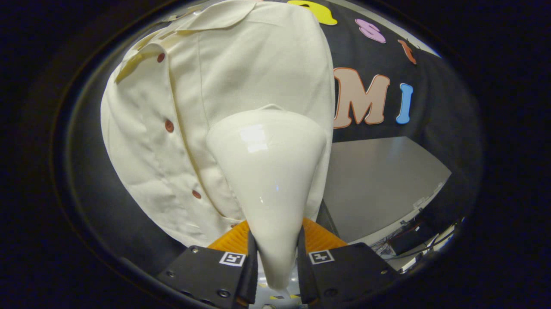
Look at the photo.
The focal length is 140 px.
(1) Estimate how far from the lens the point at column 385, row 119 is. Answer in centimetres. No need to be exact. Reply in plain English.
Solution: The point at column 385, row 119 has a depth from the camera of 52 cm.
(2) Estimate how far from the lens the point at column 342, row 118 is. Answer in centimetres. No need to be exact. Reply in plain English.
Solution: The point at column 342, row 118 has a depth from the camera of 52 cm.
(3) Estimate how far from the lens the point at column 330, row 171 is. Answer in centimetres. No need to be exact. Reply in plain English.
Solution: The point at column 330, row 171 has a depth from the camera of 31 cm.
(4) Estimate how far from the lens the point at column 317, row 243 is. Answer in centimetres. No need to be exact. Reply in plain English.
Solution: The point at column 317, row 243 has a depth from the camera of 8 cm.
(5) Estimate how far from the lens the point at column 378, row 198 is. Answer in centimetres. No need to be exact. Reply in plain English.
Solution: The point at column 378, row 198 has a depth from the camera of 21 cm.
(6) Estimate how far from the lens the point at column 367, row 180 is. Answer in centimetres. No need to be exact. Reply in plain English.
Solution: The point at column 367, row 180 has a depth from the camera of 26 cm.
